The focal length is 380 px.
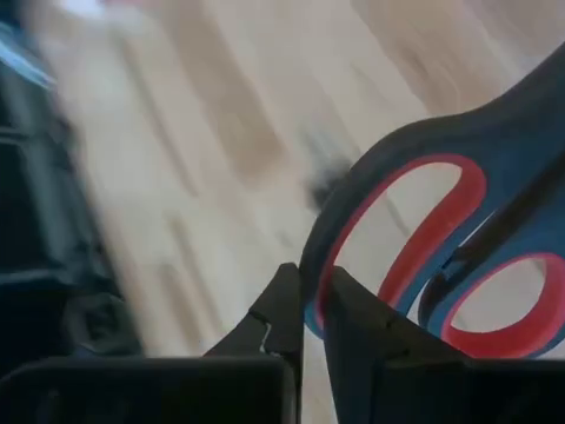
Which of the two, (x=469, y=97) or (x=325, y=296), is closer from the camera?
(x=325, y=296)

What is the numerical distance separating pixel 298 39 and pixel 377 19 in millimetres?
54

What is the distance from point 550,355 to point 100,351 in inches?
13.00

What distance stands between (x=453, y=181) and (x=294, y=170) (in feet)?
0.328

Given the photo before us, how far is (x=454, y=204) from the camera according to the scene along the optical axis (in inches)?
3.32

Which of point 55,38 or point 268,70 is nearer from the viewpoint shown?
point 268,70

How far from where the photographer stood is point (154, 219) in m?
0.346

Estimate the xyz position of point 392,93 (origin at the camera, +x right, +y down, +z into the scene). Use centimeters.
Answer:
(6.3, -6.8, 22.0)

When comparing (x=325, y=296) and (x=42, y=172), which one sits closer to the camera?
(x=325, y=296)

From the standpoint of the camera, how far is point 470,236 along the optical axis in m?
0.087

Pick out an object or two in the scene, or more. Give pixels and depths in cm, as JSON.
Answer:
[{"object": "red-handled scissors", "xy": [463, 254], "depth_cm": 8.7}]

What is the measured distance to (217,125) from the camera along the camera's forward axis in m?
0.298

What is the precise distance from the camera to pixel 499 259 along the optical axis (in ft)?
0.283

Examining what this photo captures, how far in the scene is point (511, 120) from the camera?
0.240ft

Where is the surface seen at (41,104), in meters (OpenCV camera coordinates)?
(-0.296, -0.132, 0.461)

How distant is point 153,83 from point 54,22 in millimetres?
207

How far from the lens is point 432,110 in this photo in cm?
20.9

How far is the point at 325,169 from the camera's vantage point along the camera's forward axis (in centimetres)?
24.6
